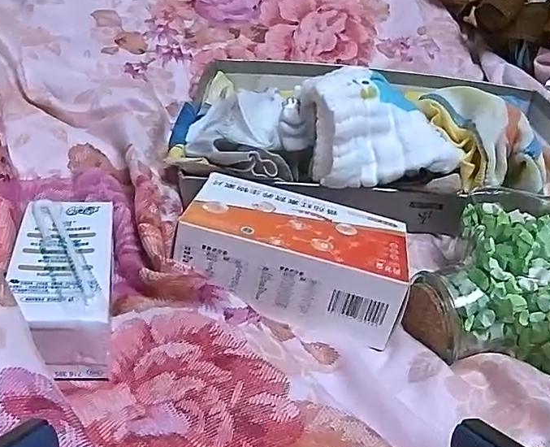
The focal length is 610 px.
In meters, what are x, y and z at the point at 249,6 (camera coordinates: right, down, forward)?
(-0.030, -0.261, 0.701)

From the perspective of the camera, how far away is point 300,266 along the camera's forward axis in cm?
32.1

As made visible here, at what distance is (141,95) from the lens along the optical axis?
507mm

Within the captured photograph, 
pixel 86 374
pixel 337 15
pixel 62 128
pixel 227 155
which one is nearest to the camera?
pixel 86 374

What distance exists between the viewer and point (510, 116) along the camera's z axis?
0.419 m

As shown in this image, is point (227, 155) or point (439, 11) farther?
point (439, 11)

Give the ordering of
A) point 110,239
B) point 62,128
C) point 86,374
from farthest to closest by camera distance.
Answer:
point 62,128
point 110,239
point 86,374

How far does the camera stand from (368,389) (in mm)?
296

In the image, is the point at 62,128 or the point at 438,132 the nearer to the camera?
the point at 438,132

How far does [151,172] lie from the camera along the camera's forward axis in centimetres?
39.5

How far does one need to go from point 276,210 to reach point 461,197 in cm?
12.9

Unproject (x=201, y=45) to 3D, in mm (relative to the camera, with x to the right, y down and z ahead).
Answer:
(-81, -200, 657)

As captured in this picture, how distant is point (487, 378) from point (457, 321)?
36 mm

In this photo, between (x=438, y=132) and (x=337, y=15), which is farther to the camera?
(x=337, y=15)

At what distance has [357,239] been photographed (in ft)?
1.130

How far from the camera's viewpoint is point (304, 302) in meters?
0.327

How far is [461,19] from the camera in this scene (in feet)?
2.644

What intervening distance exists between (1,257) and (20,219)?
0.040 meters

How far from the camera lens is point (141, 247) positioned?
356 mm

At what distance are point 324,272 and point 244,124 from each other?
142mm

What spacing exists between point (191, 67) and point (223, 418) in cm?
46.8

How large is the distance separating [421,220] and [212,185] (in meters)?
0.143

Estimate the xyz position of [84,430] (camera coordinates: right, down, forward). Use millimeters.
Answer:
(-69, 75, 205)
